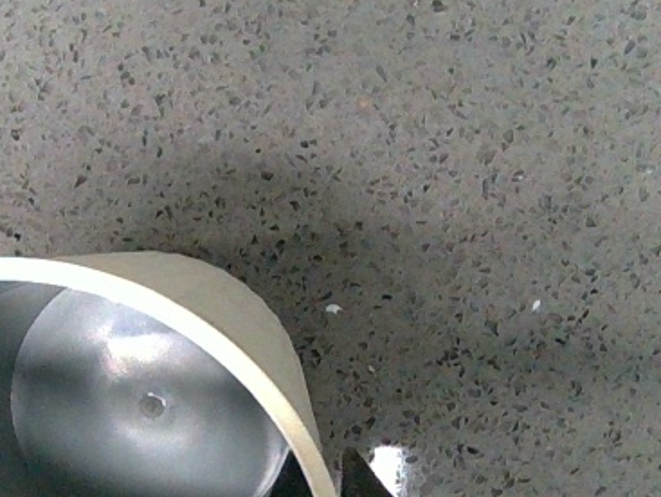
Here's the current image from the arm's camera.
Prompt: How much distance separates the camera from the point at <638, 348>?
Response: It's roughly 7.2in from the lens.

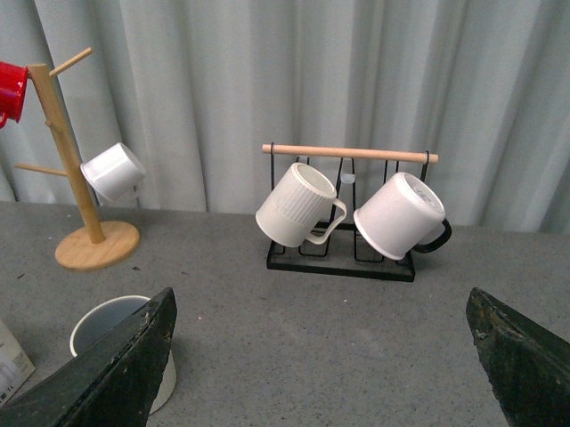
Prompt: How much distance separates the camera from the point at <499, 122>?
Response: It's roughly 22.2in from the lens.

